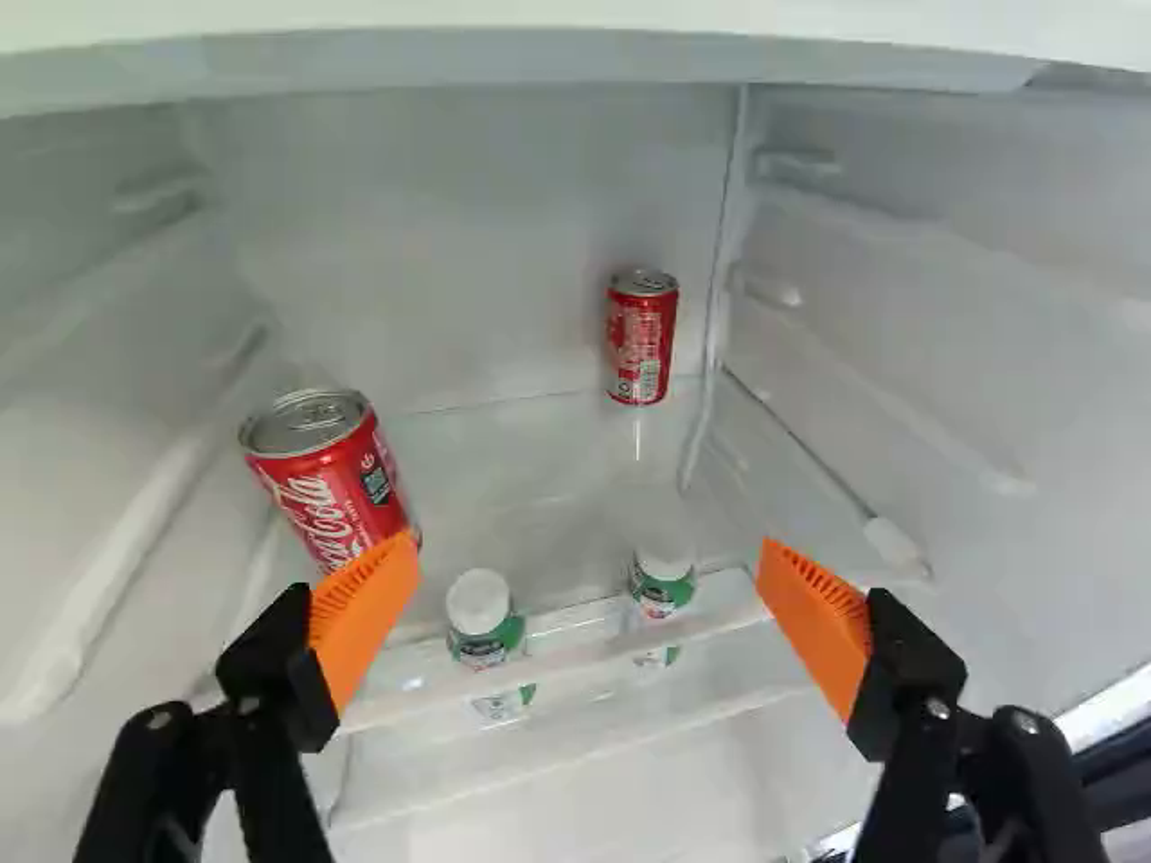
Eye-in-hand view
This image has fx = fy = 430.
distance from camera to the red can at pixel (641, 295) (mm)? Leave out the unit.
324
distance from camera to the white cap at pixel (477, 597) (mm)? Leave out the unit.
282
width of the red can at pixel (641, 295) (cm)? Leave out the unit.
5.2
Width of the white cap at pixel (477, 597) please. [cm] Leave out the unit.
4.0
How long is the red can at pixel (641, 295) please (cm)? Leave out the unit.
10.7
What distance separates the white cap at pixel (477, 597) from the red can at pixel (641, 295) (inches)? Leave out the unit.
9.6
